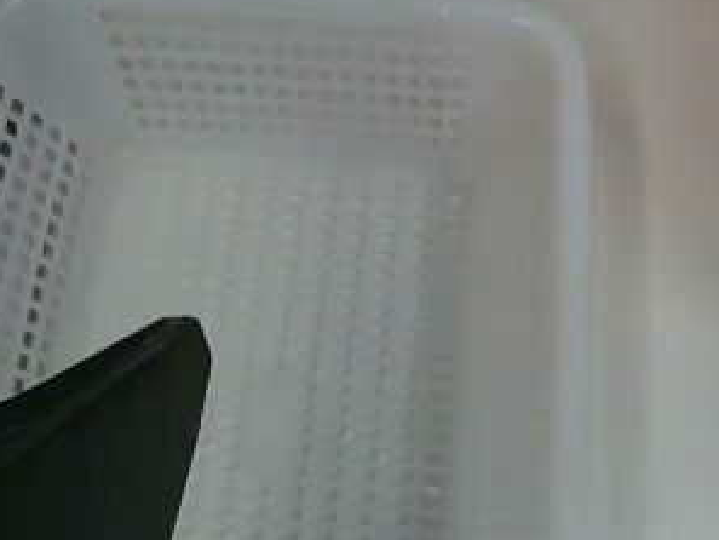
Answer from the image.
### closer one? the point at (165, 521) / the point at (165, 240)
the point at (165, 521)

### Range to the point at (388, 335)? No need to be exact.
approximately 46 centimetres

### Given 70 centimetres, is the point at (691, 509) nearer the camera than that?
yes

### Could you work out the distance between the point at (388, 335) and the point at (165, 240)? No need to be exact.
approximately 12 centimetres

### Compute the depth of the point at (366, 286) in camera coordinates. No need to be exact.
approximately 47 centimetres

